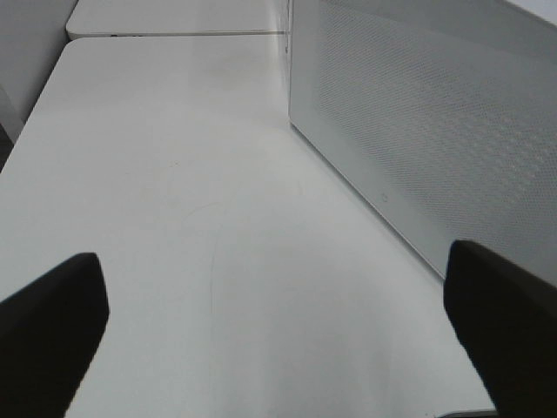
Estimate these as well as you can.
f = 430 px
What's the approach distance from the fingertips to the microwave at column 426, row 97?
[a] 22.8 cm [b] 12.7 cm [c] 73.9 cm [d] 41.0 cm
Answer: a
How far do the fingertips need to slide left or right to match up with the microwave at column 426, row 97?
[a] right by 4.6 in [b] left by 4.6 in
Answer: a
